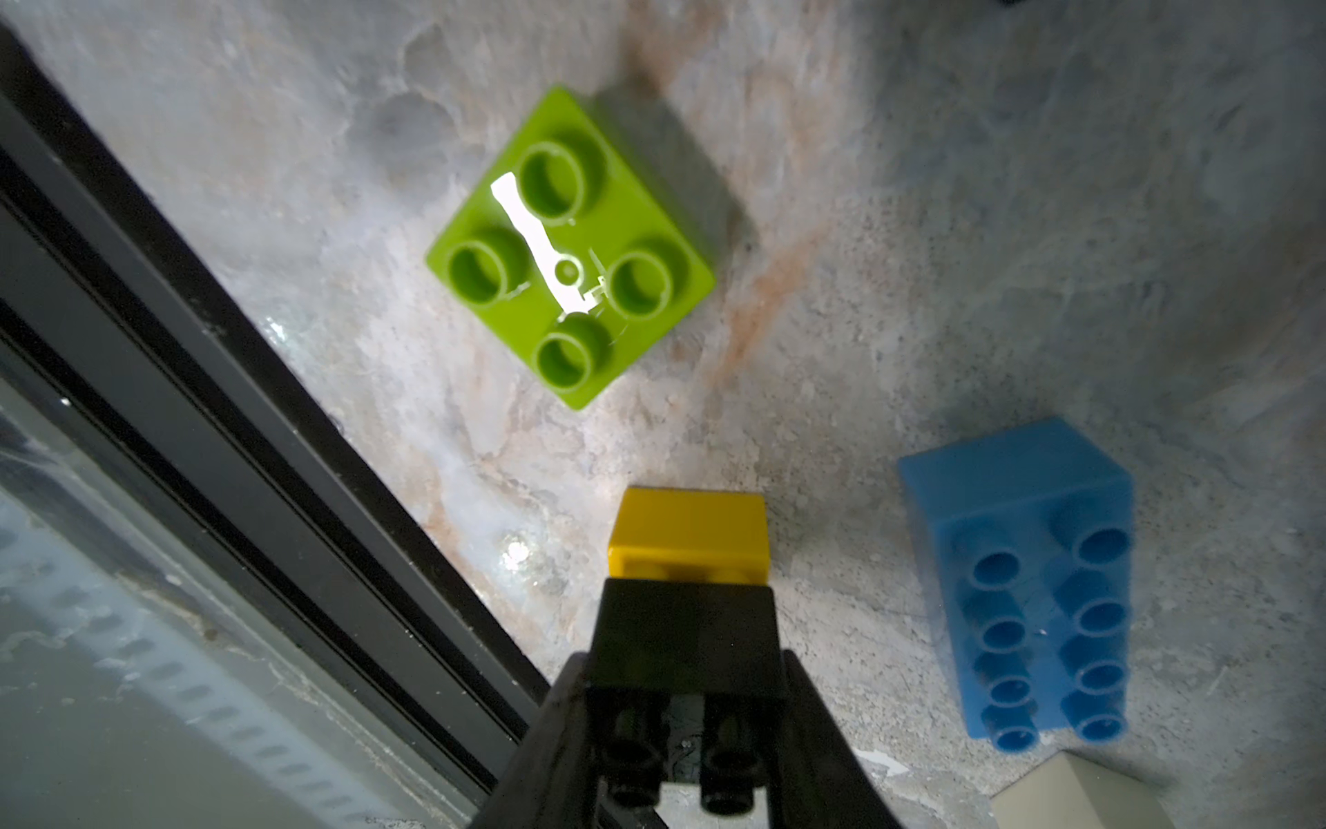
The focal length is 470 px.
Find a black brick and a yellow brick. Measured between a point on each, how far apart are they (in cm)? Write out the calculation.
Black brick: at (685, 646), depth: about 7.7 cm
Yellow brick: at (688, 536), depth: about 9.3 cm
Difference in the image plane: about 1.3 cm
Depth difference = 9.3 - 7.7 = 1.6 cm
Distance = sqrt(difference in the image plane^2 + depth difference^2) = sqrt(1.3^2 + 1.6^2) = 2.1 cm
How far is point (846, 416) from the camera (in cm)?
9.4
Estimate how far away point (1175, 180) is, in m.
0.072
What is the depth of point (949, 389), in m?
0.090
